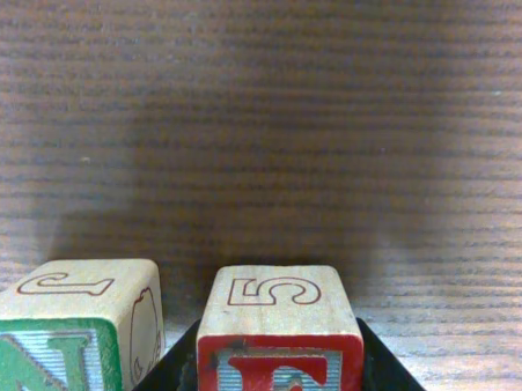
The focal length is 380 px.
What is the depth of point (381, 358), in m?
0.069
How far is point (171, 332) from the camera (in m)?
0.102
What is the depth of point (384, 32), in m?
0.087
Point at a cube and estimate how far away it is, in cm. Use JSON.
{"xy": [281, 352], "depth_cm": 6.7}
